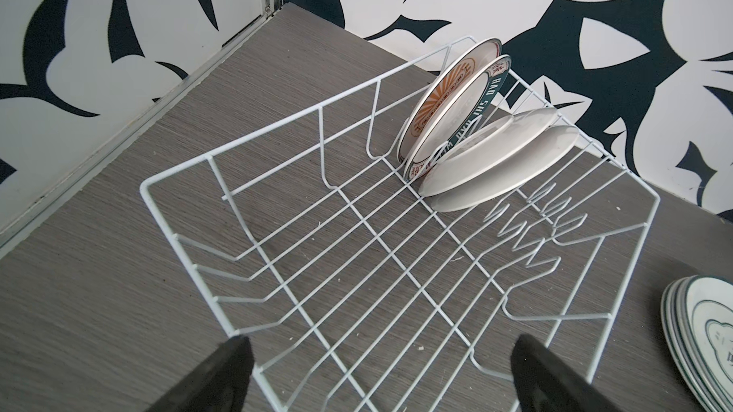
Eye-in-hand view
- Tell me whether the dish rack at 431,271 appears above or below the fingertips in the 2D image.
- Above
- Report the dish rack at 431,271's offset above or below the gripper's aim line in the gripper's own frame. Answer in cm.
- Down 14.3 centimeters
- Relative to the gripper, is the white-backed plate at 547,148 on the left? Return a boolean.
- False
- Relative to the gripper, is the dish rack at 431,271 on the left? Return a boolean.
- False
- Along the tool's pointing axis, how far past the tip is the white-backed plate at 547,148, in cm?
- 19.5 centimeters
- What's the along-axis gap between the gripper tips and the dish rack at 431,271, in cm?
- 20.5 centimeters
